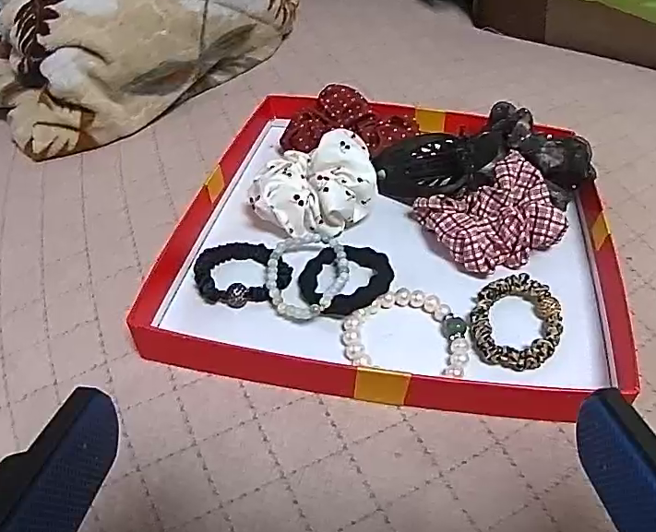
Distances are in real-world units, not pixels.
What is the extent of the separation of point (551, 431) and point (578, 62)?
1.718 ft

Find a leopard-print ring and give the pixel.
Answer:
[515, 320]

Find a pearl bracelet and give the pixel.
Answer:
[399, 331]

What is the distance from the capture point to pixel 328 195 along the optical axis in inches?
13.32

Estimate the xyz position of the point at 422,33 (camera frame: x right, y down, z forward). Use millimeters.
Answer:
(115, -285, 650)

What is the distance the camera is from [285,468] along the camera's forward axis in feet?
0.840

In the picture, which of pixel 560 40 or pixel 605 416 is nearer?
pixel 605 416

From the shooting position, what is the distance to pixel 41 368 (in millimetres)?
297

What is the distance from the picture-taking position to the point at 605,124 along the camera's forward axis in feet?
1.636

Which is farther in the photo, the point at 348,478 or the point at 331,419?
the point at 331,419

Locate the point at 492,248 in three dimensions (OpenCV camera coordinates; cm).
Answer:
(9.9, -1.0, 33.3)

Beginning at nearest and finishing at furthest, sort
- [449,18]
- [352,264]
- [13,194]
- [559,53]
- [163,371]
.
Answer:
[163,371] → [352,264] → [13,194] → [559,53] → [449,18]

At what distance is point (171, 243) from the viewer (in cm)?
32.8

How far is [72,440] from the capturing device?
0.092 m

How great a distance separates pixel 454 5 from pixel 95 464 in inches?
30.78

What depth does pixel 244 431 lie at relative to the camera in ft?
0.885

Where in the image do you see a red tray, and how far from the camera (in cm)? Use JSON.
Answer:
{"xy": [262, 361], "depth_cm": 27.6}

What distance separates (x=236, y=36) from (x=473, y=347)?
40.2 cm

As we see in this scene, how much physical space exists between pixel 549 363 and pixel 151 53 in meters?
0.408

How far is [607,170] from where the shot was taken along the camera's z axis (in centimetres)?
43.9
